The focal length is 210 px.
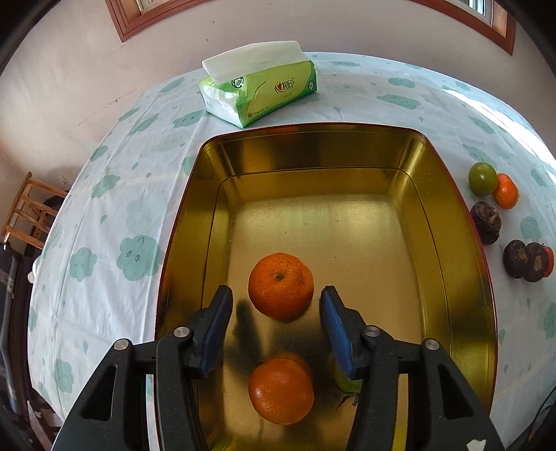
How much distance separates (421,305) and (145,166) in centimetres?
32.0

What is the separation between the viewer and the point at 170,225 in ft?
0.574

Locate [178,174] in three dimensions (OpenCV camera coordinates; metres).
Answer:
(-0.104, -0.065, 0.205)

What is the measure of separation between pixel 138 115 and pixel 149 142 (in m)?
0.176

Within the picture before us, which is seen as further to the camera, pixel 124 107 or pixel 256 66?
pixel 124 107

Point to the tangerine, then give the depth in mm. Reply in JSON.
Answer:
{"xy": [280, 284], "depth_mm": 109}

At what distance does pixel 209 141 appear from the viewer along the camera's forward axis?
143mm

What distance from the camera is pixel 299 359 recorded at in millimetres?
115

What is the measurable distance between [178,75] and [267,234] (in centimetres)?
82.7

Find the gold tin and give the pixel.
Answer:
(466, 277)

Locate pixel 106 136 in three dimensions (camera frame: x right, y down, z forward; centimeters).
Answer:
(-38.0, -22.1, 32.5)

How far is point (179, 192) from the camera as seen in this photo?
192 mm

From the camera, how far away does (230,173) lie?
17.6cm

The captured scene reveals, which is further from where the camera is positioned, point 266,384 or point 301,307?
point 301,307

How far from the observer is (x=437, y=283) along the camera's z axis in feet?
0.396

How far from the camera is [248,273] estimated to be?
5.73 inches

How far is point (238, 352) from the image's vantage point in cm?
12.1

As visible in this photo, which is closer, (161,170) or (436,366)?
(436,366)

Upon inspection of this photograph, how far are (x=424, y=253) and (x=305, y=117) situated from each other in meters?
0.193
